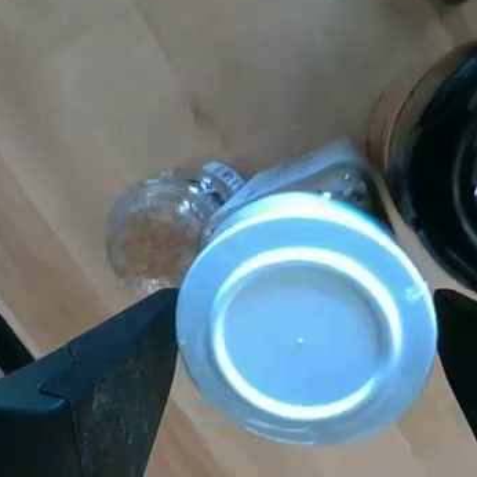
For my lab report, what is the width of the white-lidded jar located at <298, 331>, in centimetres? 5.0cm
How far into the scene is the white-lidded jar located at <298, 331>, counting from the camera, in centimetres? 8.5cm
